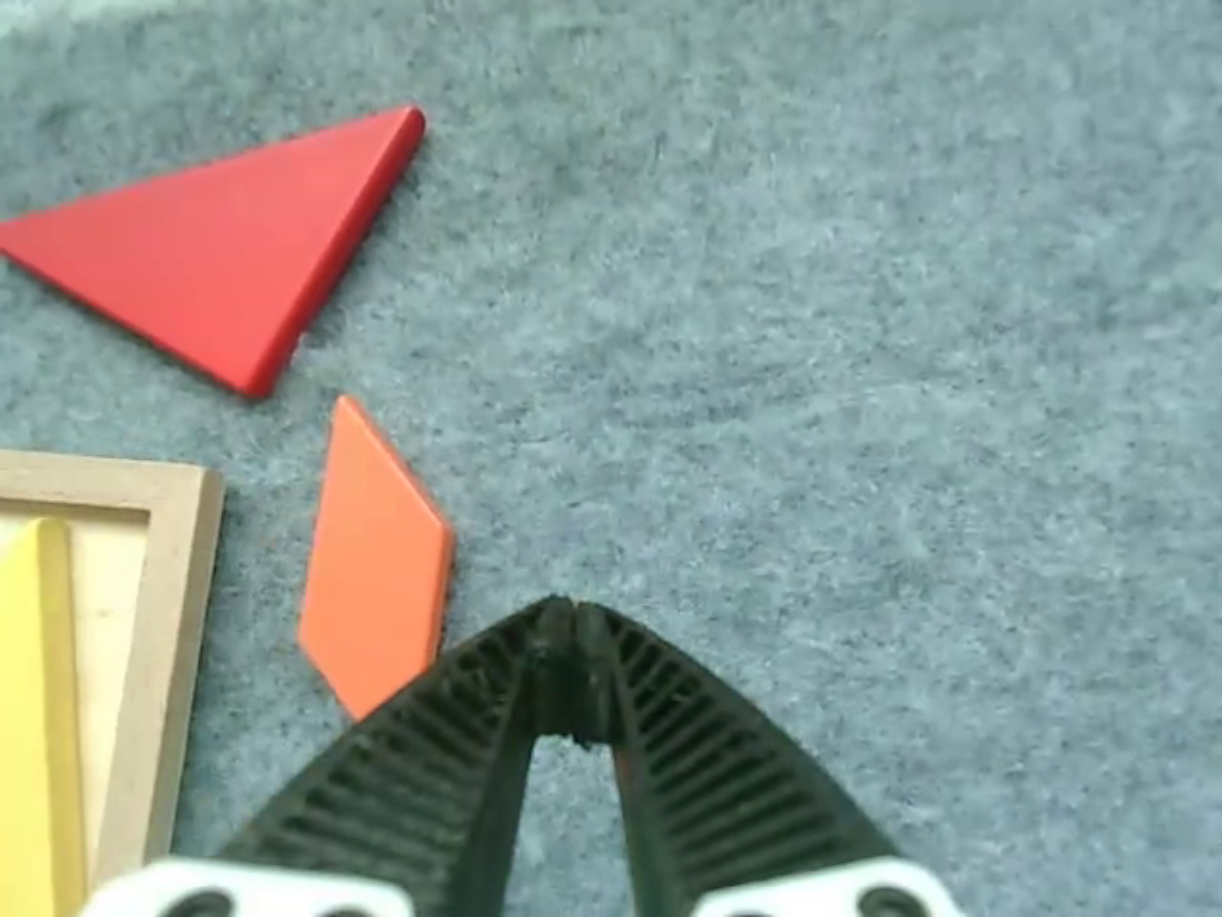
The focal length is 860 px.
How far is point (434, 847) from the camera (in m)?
0.08
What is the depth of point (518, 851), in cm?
16.4
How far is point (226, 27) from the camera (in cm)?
19.2
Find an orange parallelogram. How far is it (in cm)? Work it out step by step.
Location: (377, 554)
Opposite edges: (312, 551), (449, 574)
Size in the image = √((449 − 312)² + (574 − 551)²) = 139 px
Physical size ≈ 2.9 cm
Depth = focal length × physical size ÷ size in the image = 860 × 2.9 ÷ 139 = 17.9 cm
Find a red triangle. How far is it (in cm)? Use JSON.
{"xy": [228, 239], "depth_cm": 17.8}
